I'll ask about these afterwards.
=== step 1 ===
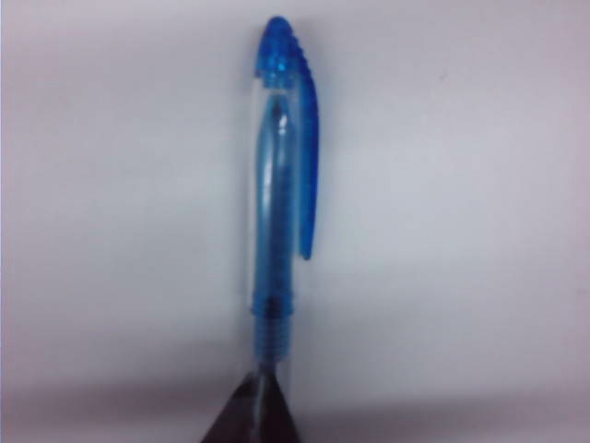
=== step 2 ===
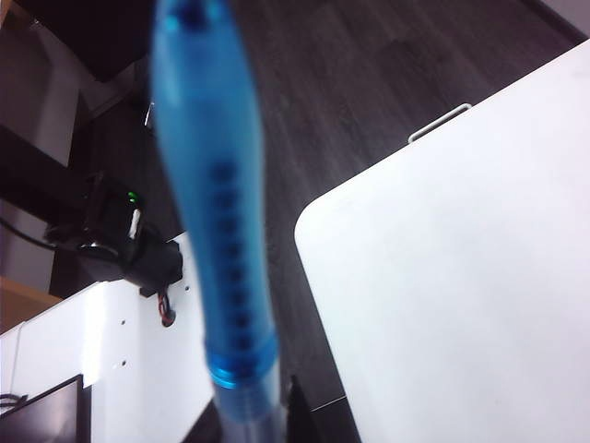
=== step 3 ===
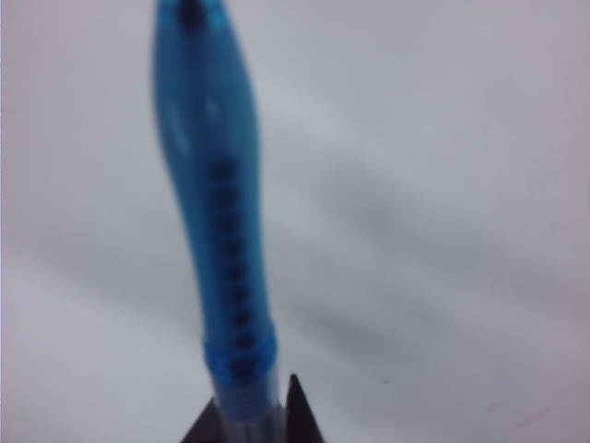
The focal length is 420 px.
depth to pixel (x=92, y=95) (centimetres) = 12.7
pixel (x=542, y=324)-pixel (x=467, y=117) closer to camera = pixel (x=467, y=117)
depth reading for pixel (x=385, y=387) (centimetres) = 15.9
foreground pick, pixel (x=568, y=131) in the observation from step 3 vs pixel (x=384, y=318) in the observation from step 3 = pixel (x=568, y=131) in the observation from step 3
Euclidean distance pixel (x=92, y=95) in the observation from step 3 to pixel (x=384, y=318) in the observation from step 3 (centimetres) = 11.8
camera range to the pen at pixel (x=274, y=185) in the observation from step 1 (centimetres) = 10.3
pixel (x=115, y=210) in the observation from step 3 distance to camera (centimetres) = 14.2
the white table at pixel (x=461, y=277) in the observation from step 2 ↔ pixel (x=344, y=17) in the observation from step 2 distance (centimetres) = 186.4
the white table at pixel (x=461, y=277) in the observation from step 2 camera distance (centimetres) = 42.8
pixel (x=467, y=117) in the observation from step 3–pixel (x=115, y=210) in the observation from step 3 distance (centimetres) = 11.4
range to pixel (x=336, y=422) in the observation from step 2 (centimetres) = 41.6
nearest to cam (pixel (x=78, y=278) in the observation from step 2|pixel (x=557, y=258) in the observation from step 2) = pixel (x=557, y=258) in the observation from step 2
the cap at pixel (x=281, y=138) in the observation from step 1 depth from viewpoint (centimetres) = 10.1
